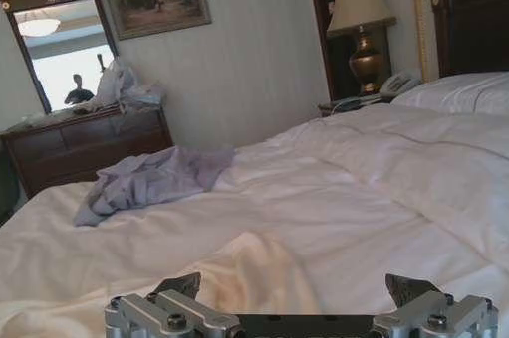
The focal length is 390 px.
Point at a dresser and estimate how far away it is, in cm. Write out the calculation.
Position in the image: (58, 149)
Opposite edges: (14, 165), (164, 119)
Size in the image = √((164 - 14)² + (165 - 119)²) = 157 px
True size ≈ 113.4 cm
Distance = focal length · true size / size in the image = 390 · 113.4 / 157 = 281.7 cm
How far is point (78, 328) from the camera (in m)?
0.538
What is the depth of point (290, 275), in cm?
59.5
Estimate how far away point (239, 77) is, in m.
3.560
